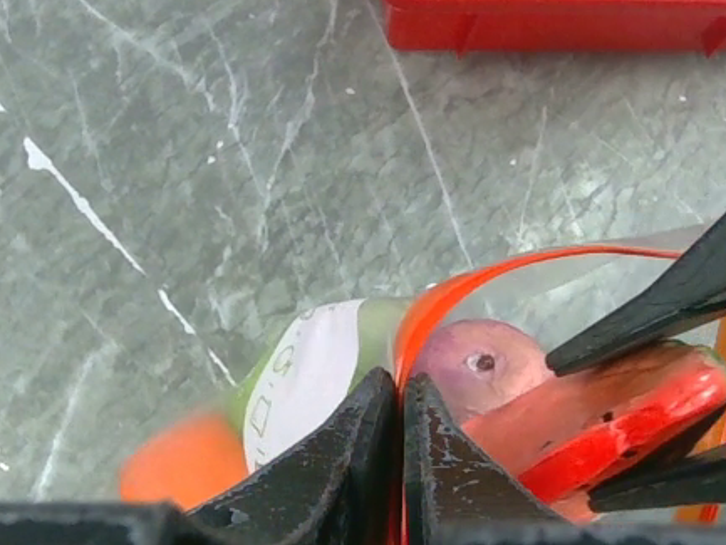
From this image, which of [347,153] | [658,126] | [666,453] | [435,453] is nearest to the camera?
[435,453]

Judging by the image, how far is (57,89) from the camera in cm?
42.3

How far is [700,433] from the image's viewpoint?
0.158 metres

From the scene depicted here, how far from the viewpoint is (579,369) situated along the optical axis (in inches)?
6.95

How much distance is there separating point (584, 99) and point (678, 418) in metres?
0.353

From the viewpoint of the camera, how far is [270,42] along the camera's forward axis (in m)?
0.447

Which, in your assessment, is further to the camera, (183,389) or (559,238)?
(559,238)

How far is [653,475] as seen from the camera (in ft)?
0.523

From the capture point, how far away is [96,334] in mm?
388

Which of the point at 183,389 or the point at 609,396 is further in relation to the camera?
the point at 183,389

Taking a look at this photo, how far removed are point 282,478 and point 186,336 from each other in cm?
31.6

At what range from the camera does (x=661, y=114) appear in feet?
1.533

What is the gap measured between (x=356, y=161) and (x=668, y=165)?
203 mm

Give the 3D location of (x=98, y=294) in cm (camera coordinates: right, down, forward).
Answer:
(-13.9, 1.2, 39.4)

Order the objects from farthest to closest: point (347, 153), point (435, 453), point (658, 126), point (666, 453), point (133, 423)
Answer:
point (658, 126) → point (347, 153) → point (133, 423) → point (666, 453) → point (435, 453)

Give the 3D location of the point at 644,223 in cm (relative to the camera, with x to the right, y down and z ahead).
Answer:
(17.8, -3.1, 44.4)

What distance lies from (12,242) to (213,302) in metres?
0.108

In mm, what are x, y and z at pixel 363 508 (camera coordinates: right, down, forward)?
(0, 30, 91)

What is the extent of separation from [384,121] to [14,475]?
0.276 metres

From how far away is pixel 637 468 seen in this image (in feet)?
0.541

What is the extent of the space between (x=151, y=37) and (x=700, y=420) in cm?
38.6

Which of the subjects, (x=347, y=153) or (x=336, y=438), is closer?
(x=336, y=438)

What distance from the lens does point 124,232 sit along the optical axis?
1.329 ft
